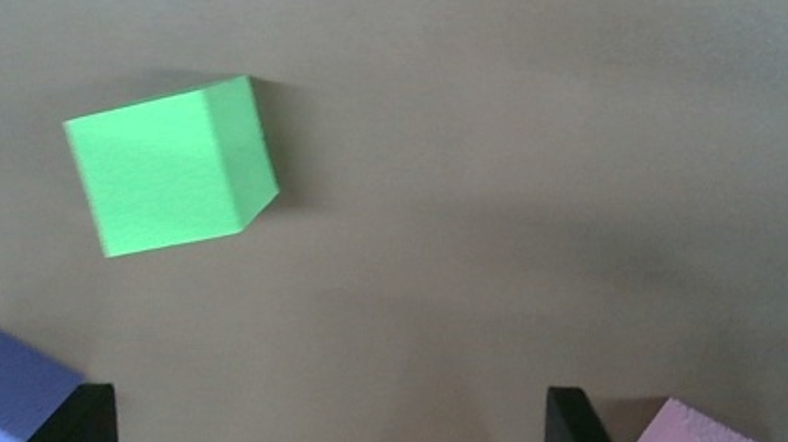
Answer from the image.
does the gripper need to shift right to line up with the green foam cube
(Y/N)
N.
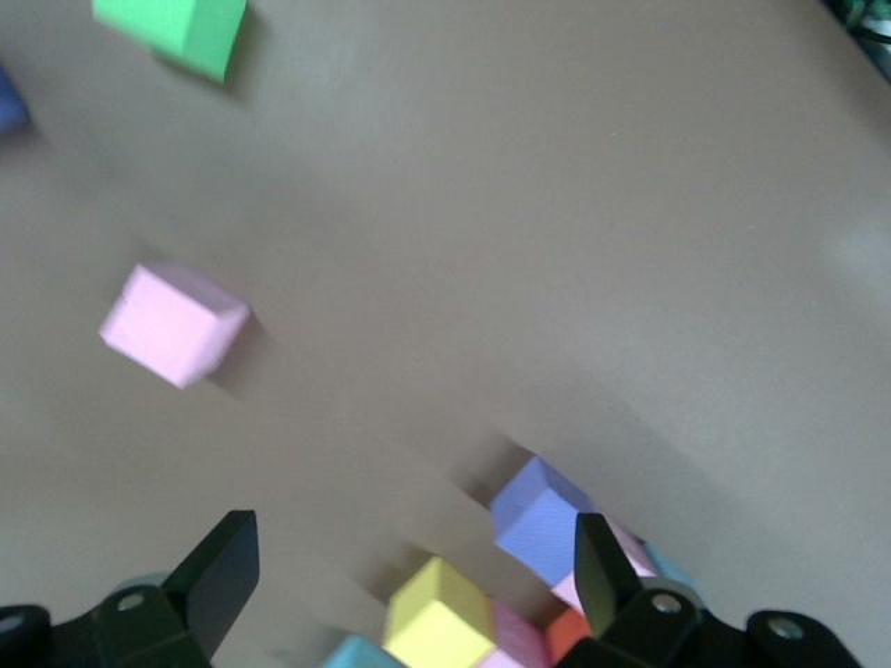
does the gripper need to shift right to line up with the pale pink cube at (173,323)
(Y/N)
N.
